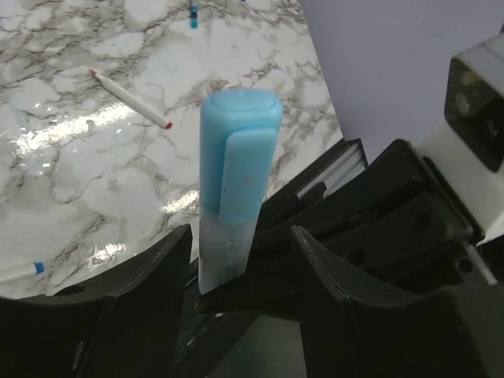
**Question:** Before I pick it up, is the blue cap at [240, 118] wider than 3.5 cm?
**Answer:** no

**Question:** what is distance of the blue cap at [240, 118] to the camera
Give it in cm. Reply in plain English.
**Answer:** Estimated at 8.5 cm.

